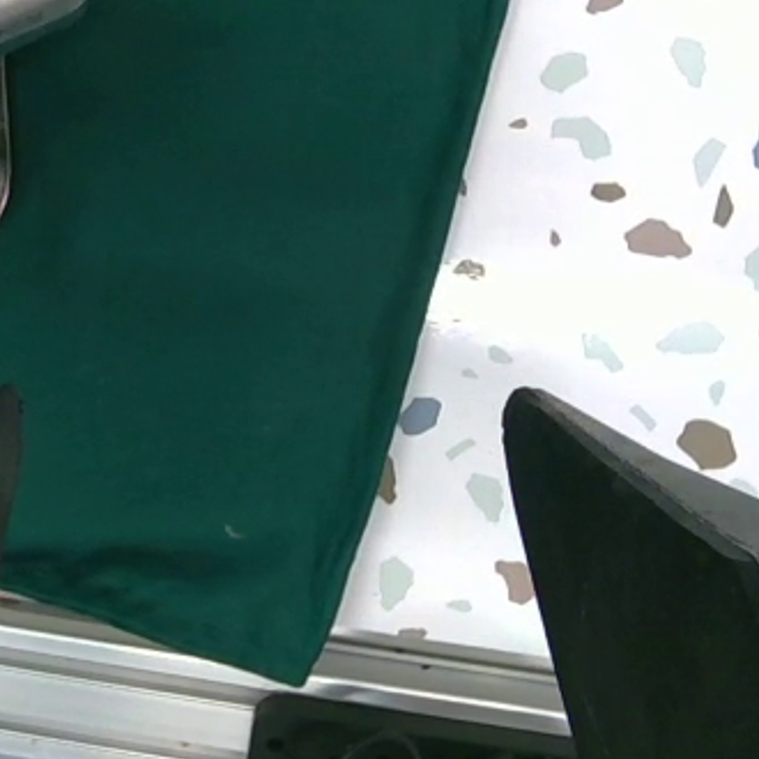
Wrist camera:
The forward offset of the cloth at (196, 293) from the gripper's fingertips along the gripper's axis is 11.0 centimetres.
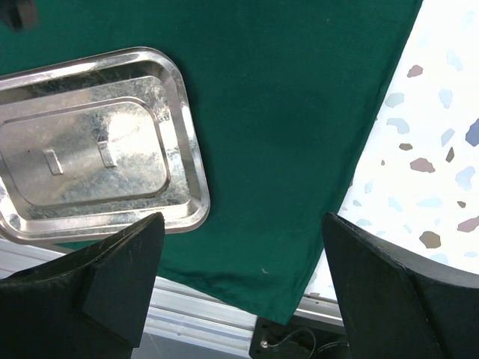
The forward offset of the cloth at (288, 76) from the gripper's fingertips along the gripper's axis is 13.1 centimetres.
